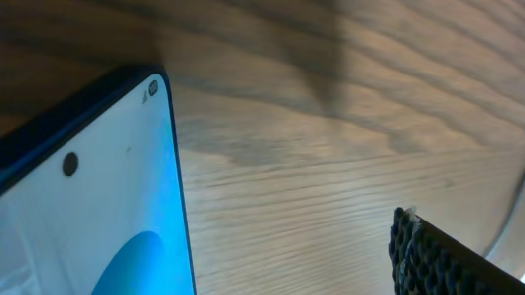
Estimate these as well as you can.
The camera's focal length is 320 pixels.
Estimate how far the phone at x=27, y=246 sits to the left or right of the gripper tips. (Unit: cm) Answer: My estimate is 3.1 centimeters left.
